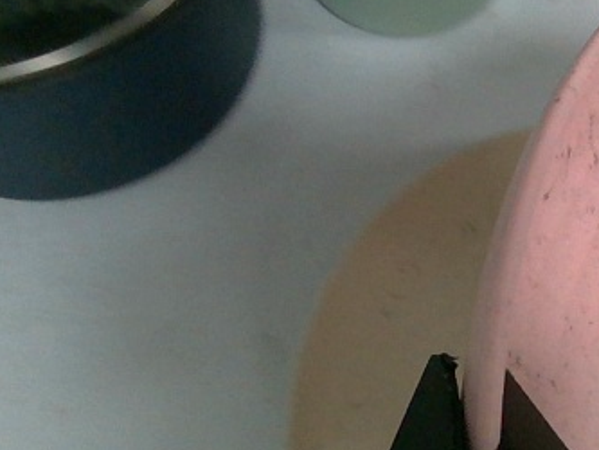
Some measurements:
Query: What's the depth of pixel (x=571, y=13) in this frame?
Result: About 31.8 centimetres.
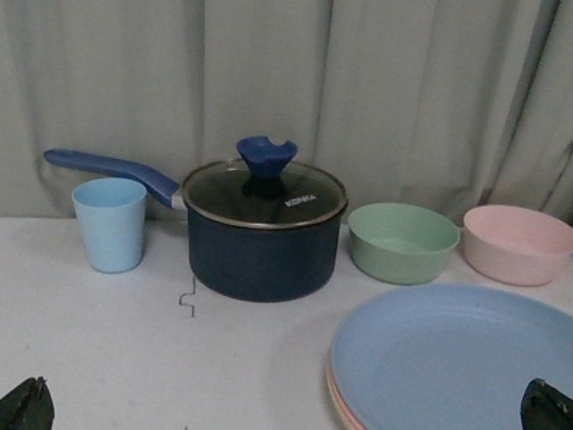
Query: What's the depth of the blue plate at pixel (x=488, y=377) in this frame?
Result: About 48.3 centimetres.
